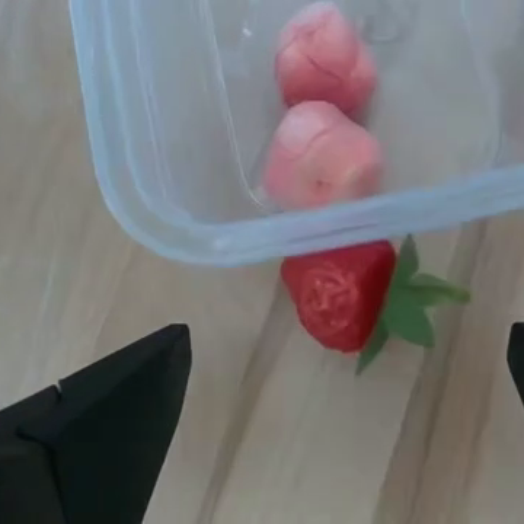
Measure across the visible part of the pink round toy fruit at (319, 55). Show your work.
True size ≈ 2.6 cm
Edge pixels: (278, 49), (373, 63)
Apparent size = √((373 − 278)² + (63 − 49)²) = 96 px
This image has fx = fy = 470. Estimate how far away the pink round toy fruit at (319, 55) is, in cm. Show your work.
Depth = focal length × true size / apparent size = 470 × 2.6 / 96 = 12.7 cm
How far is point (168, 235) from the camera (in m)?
0.094
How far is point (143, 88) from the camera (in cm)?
15.5
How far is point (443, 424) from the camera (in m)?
0.132
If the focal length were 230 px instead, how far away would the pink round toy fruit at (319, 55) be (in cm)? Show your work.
Depth = focal length × true size / apparent size = 230 × 2.6 / 96 = 6.2 cm
